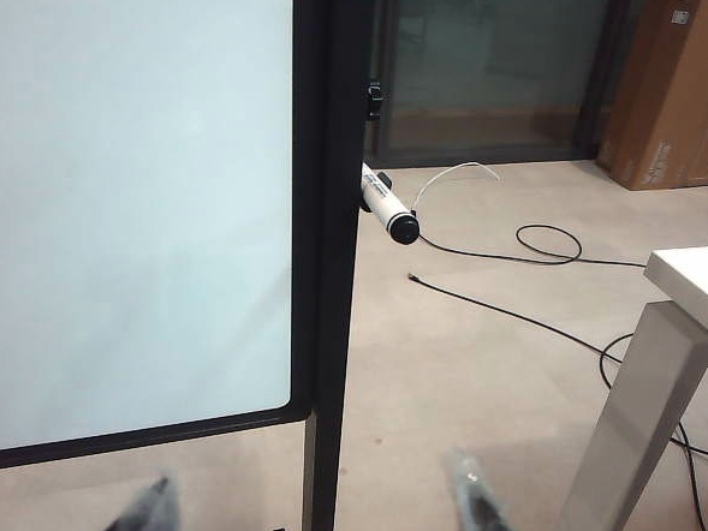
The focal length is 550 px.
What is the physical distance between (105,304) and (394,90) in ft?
7.159

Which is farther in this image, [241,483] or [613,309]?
[613,309]

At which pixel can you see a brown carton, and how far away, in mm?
(684, 82), 2110 mm

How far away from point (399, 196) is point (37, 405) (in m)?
2.056

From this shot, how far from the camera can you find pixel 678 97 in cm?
214.5

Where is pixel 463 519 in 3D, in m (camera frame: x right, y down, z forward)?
(0.210, 0.487, 1.041)

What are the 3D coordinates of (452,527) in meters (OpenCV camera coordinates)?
(0.186, 0.495, 1.025)

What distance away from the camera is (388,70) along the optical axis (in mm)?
2282

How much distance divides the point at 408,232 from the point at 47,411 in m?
0.250

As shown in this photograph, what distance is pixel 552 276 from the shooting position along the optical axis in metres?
1.829

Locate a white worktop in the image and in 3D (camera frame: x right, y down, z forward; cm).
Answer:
(702, 286), at (26.9, 1.6, 41.7)

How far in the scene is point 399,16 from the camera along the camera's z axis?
2.175 metres

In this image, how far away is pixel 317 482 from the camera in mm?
430

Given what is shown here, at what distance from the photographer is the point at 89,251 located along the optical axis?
11.56 inches

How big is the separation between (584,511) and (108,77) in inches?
24.31

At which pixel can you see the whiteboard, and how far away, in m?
(134, 202), 0.286 m

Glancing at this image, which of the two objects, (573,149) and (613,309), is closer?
(613,309)

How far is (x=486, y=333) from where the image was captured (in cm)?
154.5

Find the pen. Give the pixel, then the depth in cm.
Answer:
(387, 207), 27.5 cm

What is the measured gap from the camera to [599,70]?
7.981 ft

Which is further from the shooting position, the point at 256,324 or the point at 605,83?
the point at 605,83
